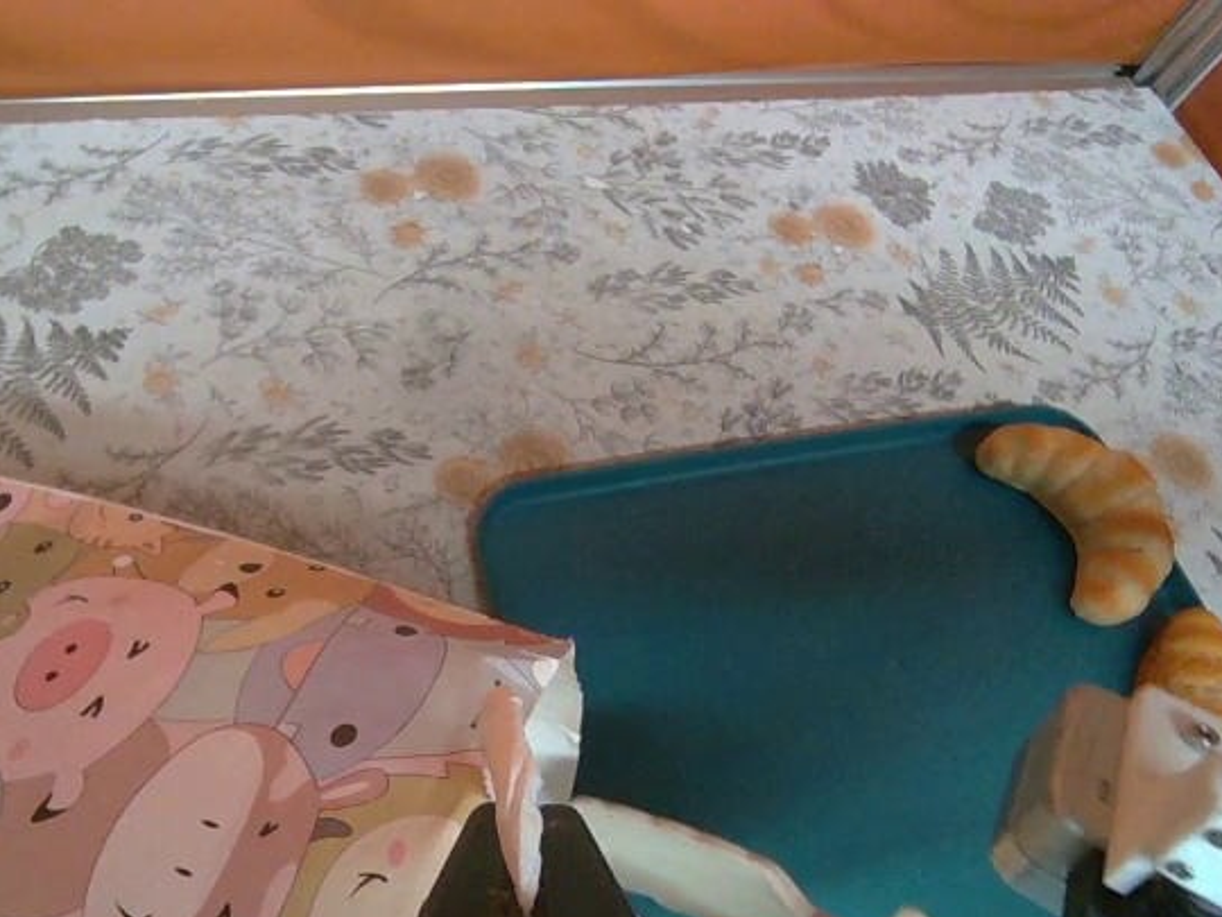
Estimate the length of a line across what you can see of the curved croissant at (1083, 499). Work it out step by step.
Actual span ≈ 10.6 cm
Opposite edges: (1034, 424), (1150, 599)
Span in the image = √((1150 - 1034)² + (599 - 424)²) = 210 px
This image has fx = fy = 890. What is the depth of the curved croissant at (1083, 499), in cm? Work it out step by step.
Depth = focal length · actual span / span in the image = 890 · 10.6 / 210 = 44.9 cm
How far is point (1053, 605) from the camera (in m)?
0.462
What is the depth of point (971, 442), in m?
0.502
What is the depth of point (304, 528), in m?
0.418
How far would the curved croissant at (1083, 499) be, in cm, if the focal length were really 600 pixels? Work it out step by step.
Depth = focal length · actual span / span in the image = 600 · 10.6 / 210 = 30.3 cm
